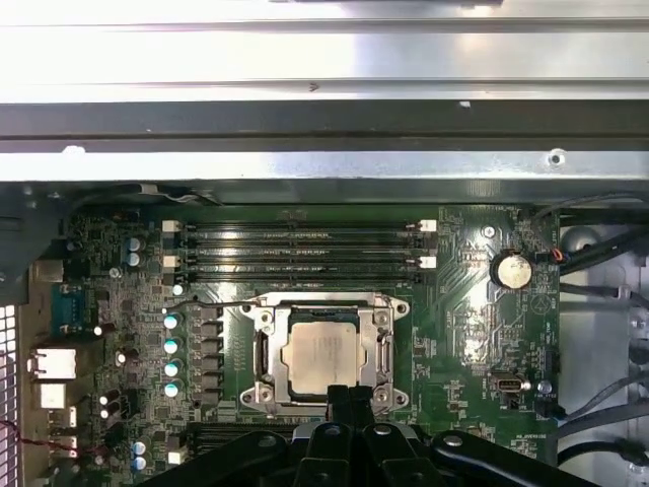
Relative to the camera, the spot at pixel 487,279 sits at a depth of 24.3 centimetres.
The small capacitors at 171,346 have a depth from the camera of 24.0 centimetres.
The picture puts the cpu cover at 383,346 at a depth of 23.8 centimetres.
